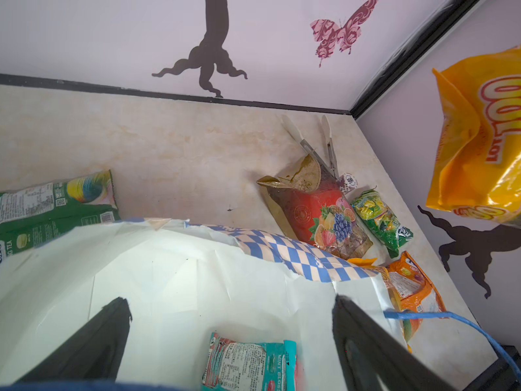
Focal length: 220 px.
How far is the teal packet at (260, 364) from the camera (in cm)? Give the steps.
Real size ≈ 11.3 cm
Endpoints: (207, 361), (295, 366)
Size in the image = sqrt((295 - 207)^2 + (366 - 361)^2) = 88 px
Distance from the camera = focal length * real size / size in the image = 220 * 11.3 / 88 = 28.2 cm
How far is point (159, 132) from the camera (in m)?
0.48
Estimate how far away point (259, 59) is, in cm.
57.9
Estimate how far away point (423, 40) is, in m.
0.63
